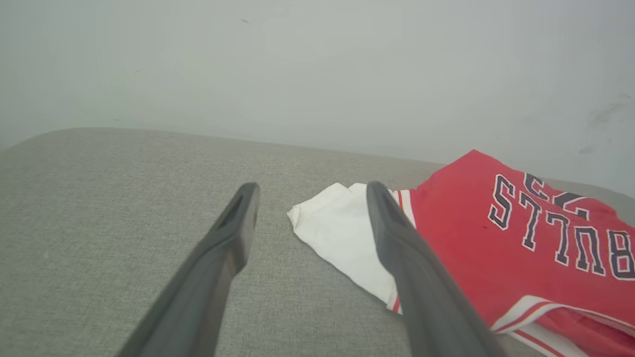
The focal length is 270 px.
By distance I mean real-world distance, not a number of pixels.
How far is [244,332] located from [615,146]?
3.187 ft

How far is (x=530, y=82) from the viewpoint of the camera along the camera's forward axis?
57.0 cm

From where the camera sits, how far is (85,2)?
46.4 cm

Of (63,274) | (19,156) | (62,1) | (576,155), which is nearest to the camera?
(63,274)

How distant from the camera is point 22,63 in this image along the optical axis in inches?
20.20

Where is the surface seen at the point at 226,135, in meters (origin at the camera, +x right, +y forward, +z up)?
(-0.200, 0.607, 0.097)

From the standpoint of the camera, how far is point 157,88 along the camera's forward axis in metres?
0.55

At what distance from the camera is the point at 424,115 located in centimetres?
60.2

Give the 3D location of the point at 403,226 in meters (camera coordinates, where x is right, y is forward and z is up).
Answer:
(0.025, 0.081, -0.014)

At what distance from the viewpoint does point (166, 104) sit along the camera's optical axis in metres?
0.57

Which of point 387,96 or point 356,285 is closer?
point 356,285

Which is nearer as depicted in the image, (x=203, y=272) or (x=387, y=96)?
(x=203, y=272)

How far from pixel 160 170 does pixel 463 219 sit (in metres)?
0.35

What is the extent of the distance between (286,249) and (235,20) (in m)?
0.44

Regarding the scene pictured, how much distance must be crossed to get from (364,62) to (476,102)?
0.892 ft

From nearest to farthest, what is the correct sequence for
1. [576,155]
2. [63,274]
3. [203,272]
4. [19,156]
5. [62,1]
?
[203,272] < [63,274] < [19,156] < [62,1] < [576,155]

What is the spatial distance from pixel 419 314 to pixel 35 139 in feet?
1.80

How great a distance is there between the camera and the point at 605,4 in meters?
0.49

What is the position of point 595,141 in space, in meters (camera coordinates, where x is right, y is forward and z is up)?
(0.708, 0.654, 0.093)

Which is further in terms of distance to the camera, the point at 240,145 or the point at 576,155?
the point at 576,155

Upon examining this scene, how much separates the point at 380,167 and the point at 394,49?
266 mm

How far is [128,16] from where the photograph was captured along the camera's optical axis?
479 mm

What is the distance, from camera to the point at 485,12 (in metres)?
0.50
